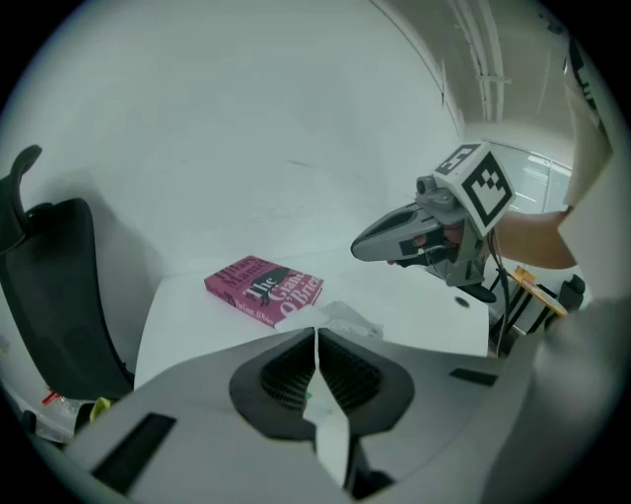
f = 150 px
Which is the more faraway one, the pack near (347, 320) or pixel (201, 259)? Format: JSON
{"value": "pixel (201, 259)"}
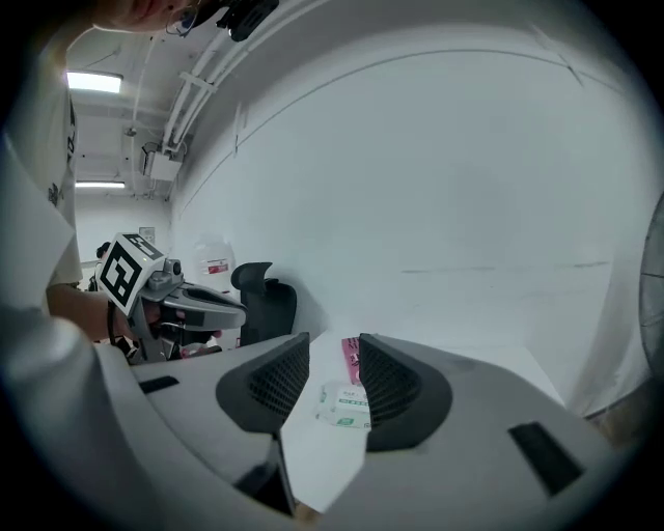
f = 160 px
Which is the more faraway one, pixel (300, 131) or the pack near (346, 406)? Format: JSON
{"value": "pixel (300, 131)"}
